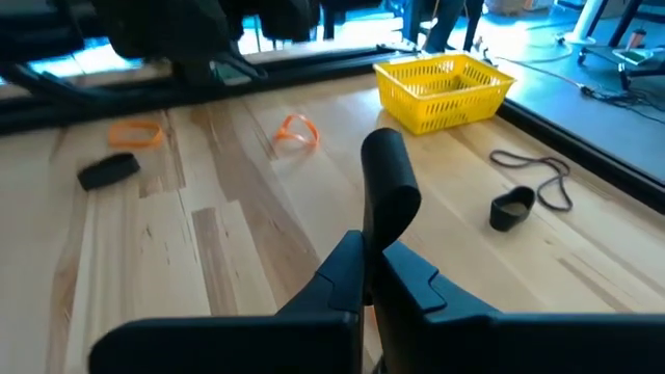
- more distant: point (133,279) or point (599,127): point (599,127)
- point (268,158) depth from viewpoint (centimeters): 37.7
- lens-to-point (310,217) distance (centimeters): 30.9
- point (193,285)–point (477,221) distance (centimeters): 24.6
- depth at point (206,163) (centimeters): 36.8
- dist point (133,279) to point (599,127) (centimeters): 267.7
